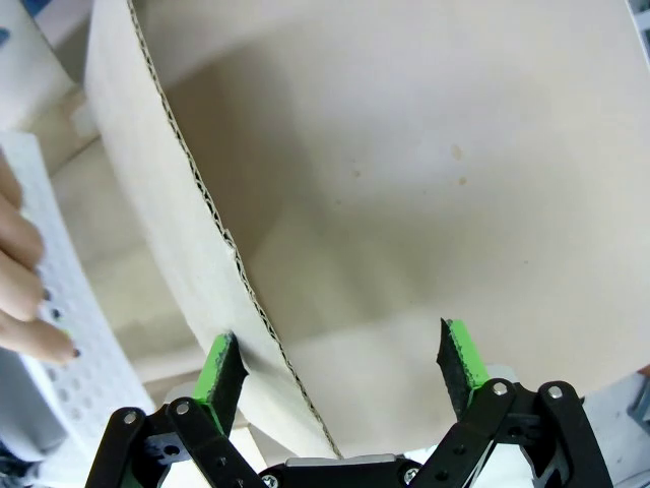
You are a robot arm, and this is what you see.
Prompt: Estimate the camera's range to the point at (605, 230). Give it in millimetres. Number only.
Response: 261

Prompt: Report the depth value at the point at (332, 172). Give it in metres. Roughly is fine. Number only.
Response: 0.28

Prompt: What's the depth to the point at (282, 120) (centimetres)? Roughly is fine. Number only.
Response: 27

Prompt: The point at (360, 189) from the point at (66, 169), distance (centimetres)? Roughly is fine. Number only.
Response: 29

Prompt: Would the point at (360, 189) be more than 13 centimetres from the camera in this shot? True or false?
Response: true

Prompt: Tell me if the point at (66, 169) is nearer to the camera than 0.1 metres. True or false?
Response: false

